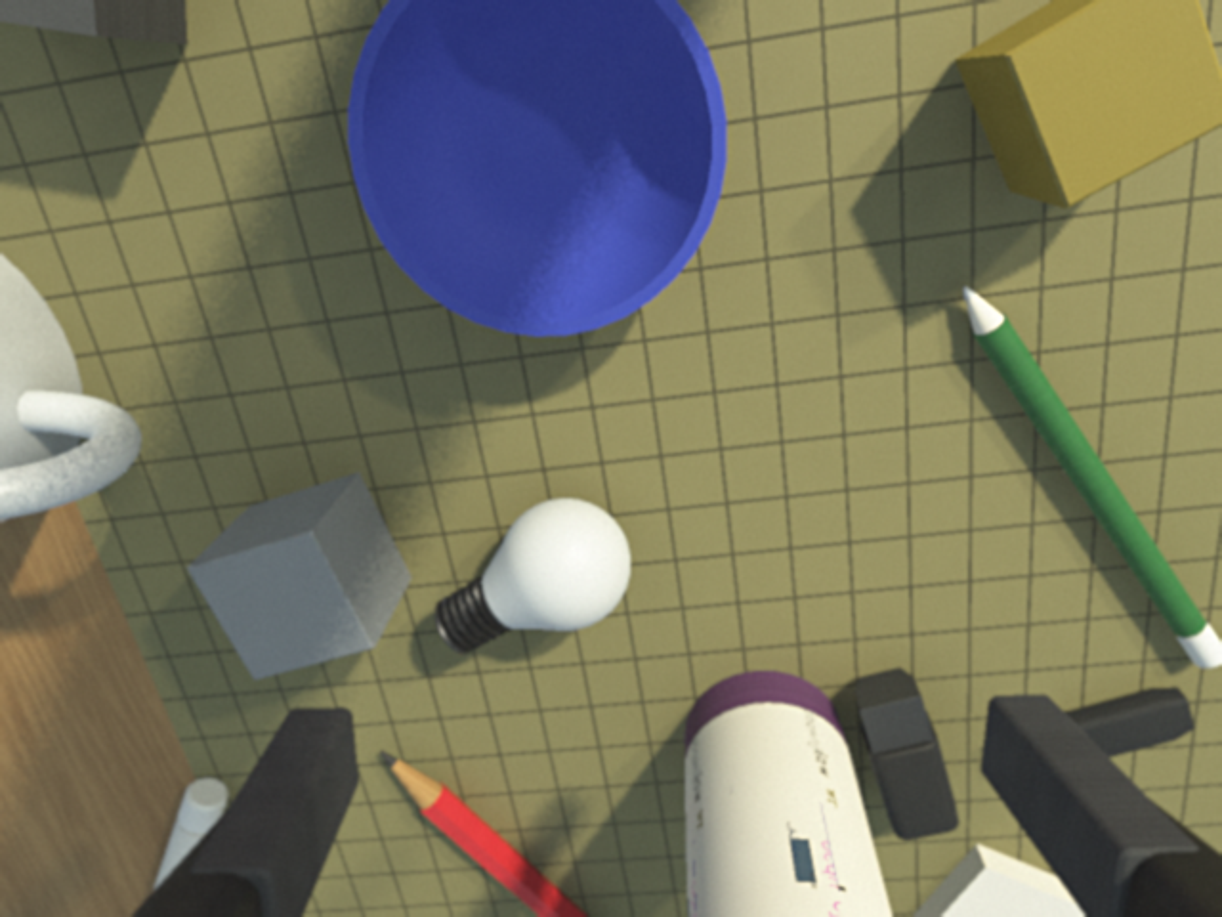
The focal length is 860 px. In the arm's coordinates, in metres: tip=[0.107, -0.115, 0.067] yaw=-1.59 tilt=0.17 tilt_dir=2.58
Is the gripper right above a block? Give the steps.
Block: at (304, 577)
Spot straight below the gripper: (672, 423)
Error right in the picture ≈ -0.088 m
Error up in the picture ≈ -0.029 m
Picture right, in the arm's axes = (cos(yaw), sin(yaw)) = (cos(-1.59), sin(-1.59)) = (-0.019, -1.000)
Picture up, in the arm's axes = (-sin(yaw), cos(yaw)) = (1.000, -0.019)
Move = error right * picture right + error up * picture up = -0.088 * (-0.019, -1.000) + (-0.029) * (1.000, -0.019) = (-0.027, 0.089) m
New position = tip + move = (0.107, -0.115) + (-0.027, 0.089) = (0.080, -0.026) m
Length of the move = sqrt((-0.027)^2 + 0.089^2) = 0.093 m
Lined up (within 0.02 m)? 0.093 >= 0.02, so no
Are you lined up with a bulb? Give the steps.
Bulb: at (541, 577)
Spot straight below the gripper: (672, 423)
Error right in the picture ≈ -0.031 m
Error up in the picture ≈ -0.029 m
Picture right, in the arm's axes = (cos(yaw), sin(yaw)) = (cos(-1.59), sin(-1.59)) = (-0.019, -1.000)
Picture up, in the arm's axes = (-sin(yaw), cos(yaw)) = (1.000, -0.019)
Move = error right * picture right + error up * picture up = -0.031 * (-0.019, -1.000) + (-0.029) * (1.000, -0.019) = (-0.028, 0.032) m
New position = tip + move = (0.107, -0.115) + (-0.028, 0.032) = (0.079, -0.083) m
Length of the move = sqrt((-0.028)^2 + 0.032^2) = 0.043 m
Lined up (within 0.02 m)? 0.043 >= 0.02, so no
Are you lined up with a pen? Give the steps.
Pen: at (1091, 480)
Spot straight below the gripper: (672, 423)
Error right in the picture ≈ 0.104 m
Error up in the picture ≈ -0.011 m
Picture right, in the arm's axes = (cos(yaw), sin(yaw)) = (cos(-1.59), sin(-1.59)) = (-0.019, -1.000)
Picture up, in the arm's axes = (-sin(yaw), cos(yaw)) = (1.000, -0.019)
Move = error right * picture right + error up * picture up = 0.104 * (-0.019, -1.000) + (-0.011) * (1.000, -0.019) = (-0.013, -0.104) m
New position = tip + move = (0.107, -0.115) + (-0.013, -0.104) = (0.094, -0.219) m
Length of the move = sqrt((-0.013)^2 + (-0.104)^2) = 0.105 m
Lined up (within 0.02 m)? 0.105 >= 0.02, so no
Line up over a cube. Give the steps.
Cube: at (1093, 92)
Spot straight below the gripper: (672, 423)
Error right in the picture ≈ 0.077 m
Error up in the picture ≈ 0.078 m
Picture right, in the arm's axes = (cos(yaw), sin(yaw)) = (cos(-1.59), sin(-1.59)) = (-0.019, -1.000)
Picture up, in the arm's axes = (-sin(yaw), cos(yaw)) = (1.000, -0.019)
Move = error right * picture right + error up * picture up = 0.077 * (-0.019, -1.000) + 0.078 * (1.000, -0.019) = (0.077, -0.078) m
New position = tip + move = (0.107, -0.115) + (0.077, -0.078) = (0.184, -0.193) m
Length of the move = sqrt(0.077^2 + (-0.078)^2) = 0.110 m
Lined up before moving (within 0.02 m)? 0.110 >= 0.02, so no
